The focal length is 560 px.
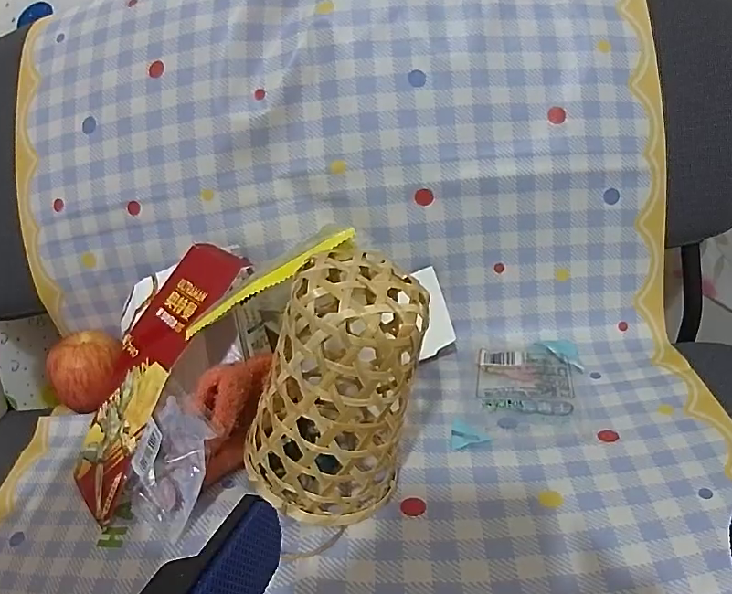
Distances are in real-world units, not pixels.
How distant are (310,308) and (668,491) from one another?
0.245 metres

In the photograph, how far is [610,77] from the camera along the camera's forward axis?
16.48 inches

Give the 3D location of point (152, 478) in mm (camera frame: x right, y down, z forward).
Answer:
(-141, 109, 327)

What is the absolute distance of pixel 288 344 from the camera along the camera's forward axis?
0.274 m

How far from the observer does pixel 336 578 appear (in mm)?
271

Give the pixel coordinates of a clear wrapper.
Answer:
(528,383)

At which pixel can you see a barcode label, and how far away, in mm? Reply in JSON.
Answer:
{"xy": [146, 449], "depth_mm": 326}

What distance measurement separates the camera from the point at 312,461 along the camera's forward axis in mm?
280

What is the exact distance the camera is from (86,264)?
0.472m

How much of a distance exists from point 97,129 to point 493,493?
1.414ft

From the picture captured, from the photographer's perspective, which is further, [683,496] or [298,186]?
[298,186]

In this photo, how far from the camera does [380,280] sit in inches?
10.49

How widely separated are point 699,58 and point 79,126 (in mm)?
549

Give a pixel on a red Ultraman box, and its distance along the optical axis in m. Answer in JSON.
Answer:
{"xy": [152, 363], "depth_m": 0.359}

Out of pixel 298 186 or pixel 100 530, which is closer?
pixel 100 530

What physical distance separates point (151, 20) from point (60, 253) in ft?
0.710

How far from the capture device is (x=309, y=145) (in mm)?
448

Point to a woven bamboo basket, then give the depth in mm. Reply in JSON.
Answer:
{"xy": [341, 386], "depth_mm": 256}

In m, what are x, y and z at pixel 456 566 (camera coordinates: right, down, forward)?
(0.044, 0.144, 0.276)

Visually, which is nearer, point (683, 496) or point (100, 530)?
point (683, 496)

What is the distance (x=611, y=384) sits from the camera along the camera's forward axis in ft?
1.360
